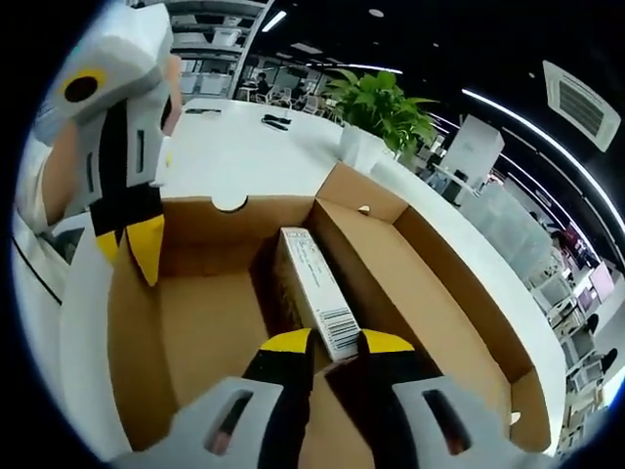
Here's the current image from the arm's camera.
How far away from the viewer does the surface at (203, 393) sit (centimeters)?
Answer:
It's about 9.7 centimeters away.
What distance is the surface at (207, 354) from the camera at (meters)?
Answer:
0.122 meters or so.
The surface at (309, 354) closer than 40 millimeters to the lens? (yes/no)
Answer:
No.
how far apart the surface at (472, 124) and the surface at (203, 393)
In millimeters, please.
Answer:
6072 millimeters or so.
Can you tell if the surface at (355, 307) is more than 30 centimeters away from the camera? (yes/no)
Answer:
No.
